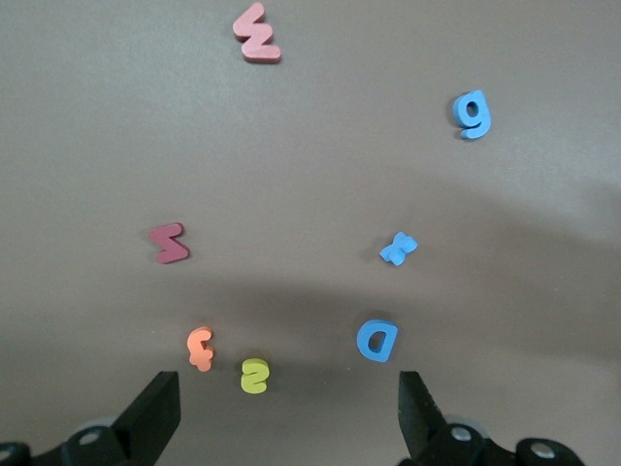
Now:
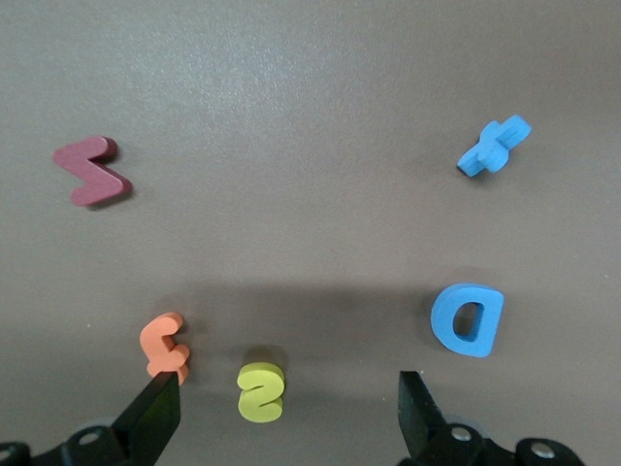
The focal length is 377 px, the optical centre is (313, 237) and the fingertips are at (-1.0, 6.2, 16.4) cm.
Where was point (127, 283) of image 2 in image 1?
[181, 308]
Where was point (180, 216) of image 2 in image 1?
[217, 269]
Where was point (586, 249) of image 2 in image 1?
[445, 305]
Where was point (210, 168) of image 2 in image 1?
[239, 243]
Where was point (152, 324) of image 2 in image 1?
[195, 333]
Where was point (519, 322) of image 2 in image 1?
[406, 343]
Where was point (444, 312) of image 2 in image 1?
[365, 335]
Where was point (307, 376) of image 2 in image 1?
[283, 367]
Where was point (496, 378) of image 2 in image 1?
[390, 374]
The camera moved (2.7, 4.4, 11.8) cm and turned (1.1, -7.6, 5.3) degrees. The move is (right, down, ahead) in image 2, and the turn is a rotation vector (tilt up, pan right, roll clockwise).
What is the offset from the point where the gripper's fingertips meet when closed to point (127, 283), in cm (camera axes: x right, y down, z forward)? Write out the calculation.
Match in image 1: (181, 308)
Lens distortion: small
Without the rotation = (181, 308) rotated by (-1.1, 7.6, -5.3) degrees = (242, 322)
Shift in x = 242 - 127 = 115 px
Pixels from centre = 242 - 313 = -71 px
Depth = (focal length * move right - pixels from centre * move ahead) / shift = (377 * 2.7 - (-71) * 11.8) / 115 = (1017.9 - (-837.8)) / 115 = 1855.7 / 115 = 16.1 cm
Right of the camera = (x - centre x) * depth / focal length = (127 - 313) * 16.1 / 377 = -7.9 cm
Down from the camera = (y - centre y) * depth / focal length = (283 - 237) * 16.1 / 377 = 2.0 cm
From the fingertips = (right, down, depth) - fingertips = (-7.9, 2.0, 16.1) - (-1.0, 6.2, 16.4) = (-6.9, -4.2, -0.3) cm
If I closed now, would that point be between the fingertips? no
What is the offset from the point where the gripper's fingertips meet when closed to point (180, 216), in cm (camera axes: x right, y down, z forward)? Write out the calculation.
Match in image 1: (217, 269)
Lens distortion: small
Without the rotation = (217, 269) rotated by (-1.1, 7.6, -5.3) degrees = (272, 282)
Shift in x = 272 - 180 = 92 px
Pixels from centre = 272 - 313 = -41 px
Depth = (focal length * move right - pixels from centre * move ahead) / shift = (377 * 2.7 - (-41) * 11.8) / 92 = (1017.9 - (-483.8)) / 92 = 1501.7 / 92 = 16.3 cm
Right of the camera = (x - centre x) * depth / focal length = (180 - 313) * 16.3 / 377 = -5.8 cm
Down from the camera = (y - centre y) * depth / focal length = (216 - 237) * 16.3 / 377 = -0.9 cm
From the fingertips = (right, down, depth) - fingertips = (-5.8, -0.9, 16.3) - (-1.0, 6.2, 16.4) = (-4.8, -7.1, -0.1) cm
If I closed now, would that point be between the fingertips? no
